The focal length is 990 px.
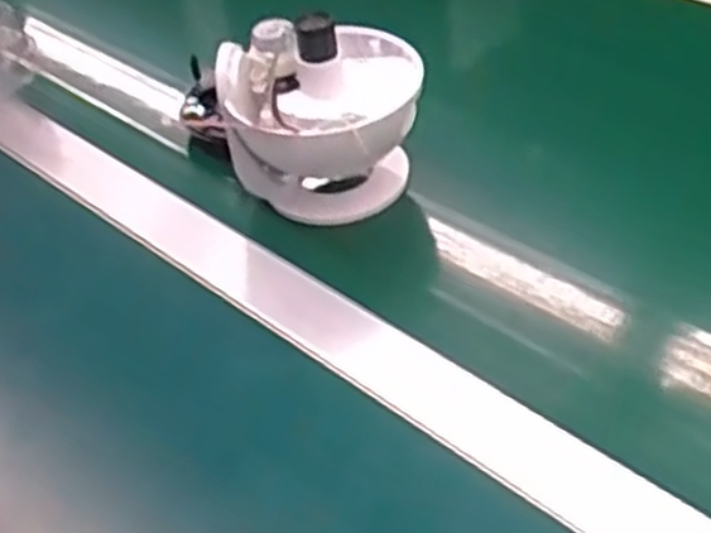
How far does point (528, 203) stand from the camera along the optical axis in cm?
111.4

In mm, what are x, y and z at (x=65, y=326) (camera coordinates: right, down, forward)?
(-154, 32, 532)

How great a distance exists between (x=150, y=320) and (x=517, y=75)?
0.62 metres

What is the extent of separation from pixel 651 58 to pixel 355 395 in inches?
26.94

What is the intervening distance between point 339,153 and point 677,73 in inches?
24.91

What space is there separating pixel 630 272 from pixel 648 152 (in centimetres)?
13.6

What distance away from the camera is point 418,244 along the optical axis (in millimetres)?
675

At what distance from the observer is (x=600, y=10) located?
1006mm

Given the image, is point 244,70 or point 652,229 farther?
point 652,229

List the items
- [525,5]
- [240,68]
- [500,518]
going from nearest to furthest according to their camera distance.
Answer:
[500,518]
[240,68]
[525,5]

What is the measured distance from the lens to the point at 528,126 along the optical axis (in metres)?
1.07

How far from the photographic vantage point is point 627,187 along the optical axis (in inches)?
43.18

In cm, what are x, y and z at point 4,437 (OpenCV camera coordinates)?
(-17.5, 8.5, 50.3)

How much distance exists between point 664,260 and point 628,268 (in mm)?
42

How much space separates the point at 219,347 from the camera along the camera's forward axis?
516mm

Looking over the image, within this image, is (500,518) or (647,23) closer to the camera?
(500,518)

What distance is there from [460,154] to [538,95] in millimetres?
106

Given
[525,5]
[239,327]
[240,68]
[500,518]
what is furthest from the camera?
[525,5]

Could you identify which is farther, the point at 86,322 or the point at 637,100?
the point at 637,100

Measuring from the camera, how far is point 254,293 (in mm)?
623

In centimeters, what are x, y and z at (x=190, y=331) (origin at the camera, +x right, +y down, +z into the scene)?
(-8.7, 3.4, 52.3)

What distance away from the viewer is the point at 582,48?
3.380 feet

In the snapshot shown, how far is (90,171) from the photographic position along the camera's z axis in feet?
2.54
